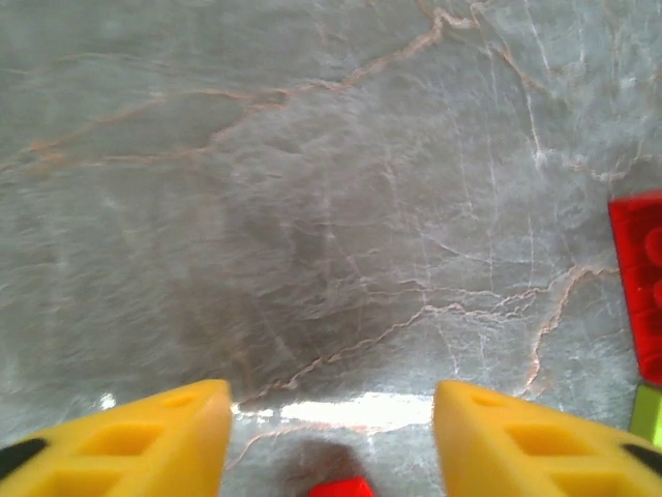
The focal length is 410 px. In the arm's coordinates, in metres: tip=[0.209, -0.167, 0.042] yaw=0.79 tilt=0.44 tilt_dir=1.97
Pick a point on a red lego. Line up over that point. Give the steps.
Red lego: pixel (635, 214)
Where the gripper would land: (313, 355)
Offset right in the picture ≈ 0.102 m
Offset up in the picture ≈ 0.042 m
Picture right, in the arm's axes = (cos(yaw), sin(yaw)) = (cos(0.79), sin(0.79)) = (0.704, 0.710)
Picture up, in the arm's axes = (-sin(yaw), cos(yaw)) = (-0.710, 0.704)
Move = offset right · picture right + offset up · picture up = 0.102 · (0.704, 0.710) + 0.042 · (-0.710, 0.704) = (0.042, 0.102) m
New position = tip + move = (0.209, -0.167) + (0.042, 0.102) = (0.251, -0.065) m
Length of the move = √(0.042² + 0.102²) = 0.110 m
Lined up to begin with (within 0.02 m)? 0.110 ≥ 0.02, so no
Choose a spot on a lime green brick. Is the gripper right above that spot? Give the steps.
Lime green brick: pixel (644, 411)
Where the gripper would land: (313, 355)
Offset right in the picture ≈ 0.112 m
Offset up in the picture ≈ -0.025 m
Picture right, in the arm's axes = (cos(yaw), sin(yaw)) = (cos(0.79), sin(0.79)) = (0.704, 0.710)
Picture up, in the arm's axes = (-sin(yaw), cos(yaw)) = (-0.710, 0.704)
Move = offset right · picture right + offset up · picture up = 0.112 · (0.704, 0.710) + (-0.025) · (-0.710, 0.704) = (0.097, 0.062) m
New position = tip + move = (0.209, -0.167) + (0.097, 0.062) = (0.306, -0.105) m
Length of the move = √(0.097² + 0.062²) = 0.115 m
Lined up (within 0.02 m)? 0.115 ≥ 0.02, so no
